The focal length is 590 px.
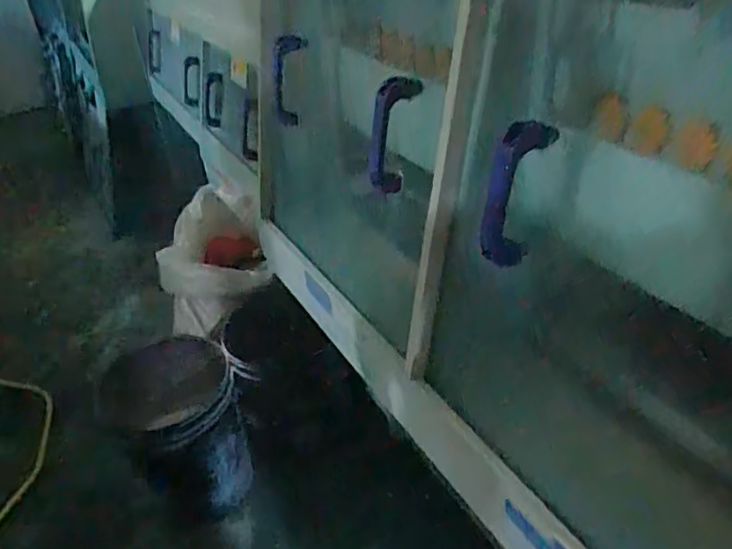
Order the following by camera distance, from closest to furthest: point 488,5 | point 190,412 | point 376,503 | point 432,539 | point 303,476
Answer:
point 488,5 < point 432,539 < point 376,503 < point 303,476 < point 190,412

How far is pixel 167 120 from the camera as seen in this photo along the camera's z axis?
1.78m

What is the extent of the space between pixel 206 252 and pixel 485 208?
1198mm

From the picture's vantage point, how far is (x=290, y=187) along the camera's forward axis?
1.34 metres

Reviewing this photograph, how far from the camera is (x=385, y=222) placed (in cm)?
125.4

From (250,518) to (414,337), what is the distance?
63.3cm

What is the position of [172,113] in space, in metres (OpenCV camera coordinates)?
(-0.573, -0.476, 1.757)

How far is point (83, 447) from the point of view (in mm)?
1213

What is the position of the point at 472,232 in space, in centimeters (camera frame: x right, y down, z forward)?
(12.5, -4.9, 69.9)

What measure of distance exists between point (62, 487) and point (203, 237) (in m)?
0.70

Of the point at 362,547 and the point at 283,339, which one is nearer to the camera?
the point at 362,547

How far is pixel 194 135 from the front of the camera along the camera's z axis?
180.3 centimetres

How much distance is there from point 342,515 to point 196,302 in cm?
71.8

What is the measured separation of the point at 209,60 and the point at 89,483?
96.6cm

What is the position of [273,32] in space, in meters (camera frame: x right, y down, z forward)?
(-0.132, -0.344, 0.843)

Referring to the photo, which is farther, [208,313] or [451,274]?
[208,313]

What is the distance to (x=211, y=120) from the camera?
1.65 meters

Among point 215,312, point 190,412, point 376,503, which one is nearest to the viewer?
point 376,503

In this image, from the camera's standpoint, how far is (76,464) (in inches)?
47.46

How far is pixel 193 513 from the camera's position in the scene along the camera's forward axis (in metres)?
1.24

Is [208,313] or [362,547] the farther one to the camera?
[208,313]

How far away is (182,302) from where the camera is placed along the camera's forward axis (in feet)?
5.07

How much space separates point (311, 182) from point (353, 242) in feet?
0.60
